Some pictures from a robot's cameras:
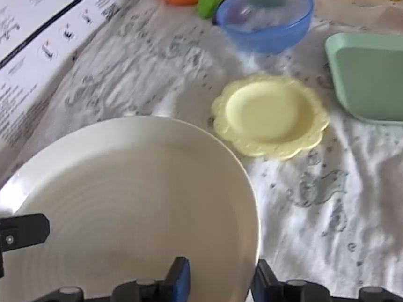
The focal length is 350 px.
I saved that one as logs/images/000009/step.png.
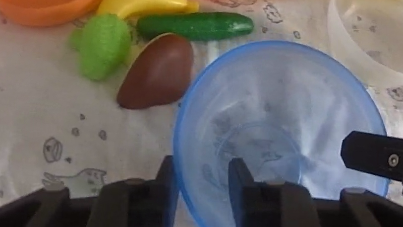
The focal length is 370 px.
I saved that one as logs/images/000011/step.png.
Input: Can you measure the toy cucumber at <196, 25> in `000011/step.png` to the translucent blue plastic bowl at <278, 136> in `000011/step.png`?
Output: approx. 8.9 centimeters
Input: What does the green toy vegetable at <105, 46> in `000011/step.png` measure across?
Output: approx. 3.7 centimeters
